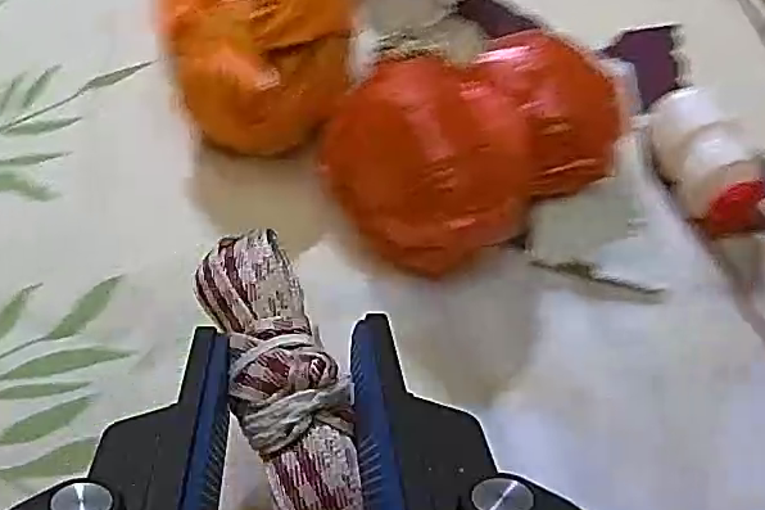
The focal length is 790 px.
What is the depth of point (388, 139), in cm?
16.6
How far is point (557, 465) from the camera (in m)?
0.152
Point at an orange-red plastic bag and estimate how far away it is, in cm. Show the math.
Pixel: (424, 154)
Edge pixels: (356, 89), (507, 240)
Apparent span = sqrt((507 - 356)^2 + (240 - 89)^2) = 214 px
Physical span ≈ 4.6 cm
Depth = focal length * physical span / apparent span = 790 * 4.6 / 214 = 17.0 cm
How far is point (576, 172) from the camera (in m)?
0.184
